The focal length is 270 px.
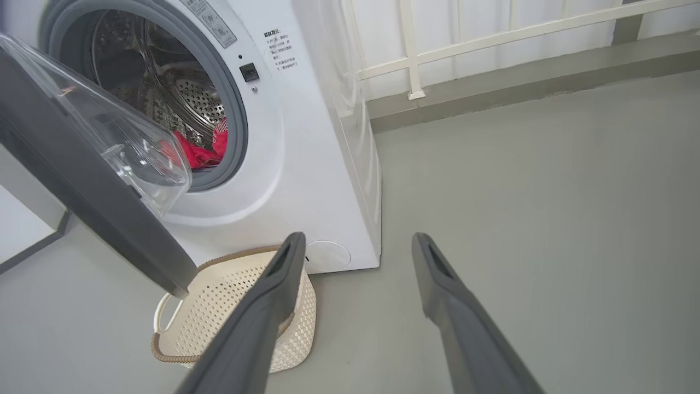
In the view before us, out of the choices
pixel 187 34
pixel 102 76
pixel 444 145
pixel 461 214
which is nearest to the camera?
pixel 187 34

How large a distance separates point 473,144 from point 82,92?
101.1cm

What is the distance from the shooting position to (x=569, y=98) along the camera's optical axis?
3.296ft

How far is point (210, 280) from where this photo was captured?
24.91 inches

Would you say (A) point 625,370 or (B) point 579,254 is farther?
(B) point 579,254

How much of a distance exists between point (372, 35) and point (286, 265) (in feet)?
4.498

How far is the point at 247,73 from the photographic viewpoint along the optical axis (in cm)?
38.1

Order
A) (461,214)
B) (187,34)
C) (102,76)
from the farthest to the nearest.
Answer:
(461,214)
(102,76)
(187,34)

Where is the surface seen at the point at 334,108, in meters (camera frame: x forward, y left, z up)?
(0.424, 0.025, 0.178)

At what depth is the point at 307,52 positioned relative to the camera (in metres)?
0.347

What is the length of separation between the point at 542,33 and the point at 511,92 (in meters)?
0.289

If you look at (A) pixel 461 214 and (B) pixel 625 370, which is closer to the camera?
(B) pixel 625 370

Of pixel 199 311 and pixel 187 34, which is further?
pixel 199 311

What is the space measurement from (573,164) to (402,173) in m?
0.491

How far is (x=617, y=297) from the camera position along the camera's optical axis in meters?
0.448

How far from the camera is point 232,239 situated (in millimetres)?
600

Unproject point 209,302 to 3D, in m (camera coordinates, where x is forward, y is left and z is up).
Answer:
(0.632, 0.336, -0.197)

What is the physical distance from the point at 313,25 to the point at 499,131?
85.8cm

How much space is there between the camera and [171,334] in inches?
20.78

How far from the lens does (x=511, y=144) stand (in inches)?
34.91

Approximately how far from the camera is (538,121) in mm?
942

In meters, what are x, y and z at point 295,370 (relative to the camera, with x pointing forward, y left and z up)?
(0.525, 0.109, -0.298)

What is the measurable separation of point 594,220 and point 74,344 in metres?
1.453
